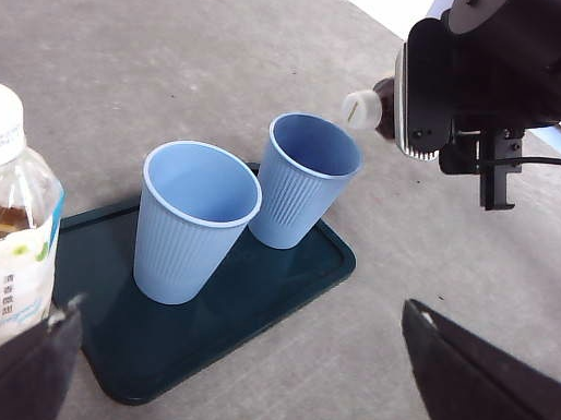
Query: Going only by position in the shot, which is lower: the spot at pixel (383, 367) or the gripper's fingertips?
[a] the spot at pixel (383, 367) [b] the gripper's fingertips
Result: a
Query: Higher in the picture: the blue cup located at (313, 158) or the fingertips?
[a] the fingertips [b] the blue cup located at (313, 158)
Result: b
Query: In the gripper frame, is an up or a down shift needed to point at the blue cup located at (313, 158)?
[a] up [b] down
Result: b
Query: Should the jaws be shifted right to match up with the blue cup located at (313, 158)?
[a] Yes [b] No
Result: a
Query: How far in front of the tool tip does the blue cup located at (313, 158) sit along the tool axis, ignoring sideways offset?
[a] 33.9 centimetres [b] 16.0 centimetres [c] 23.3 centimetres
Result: a
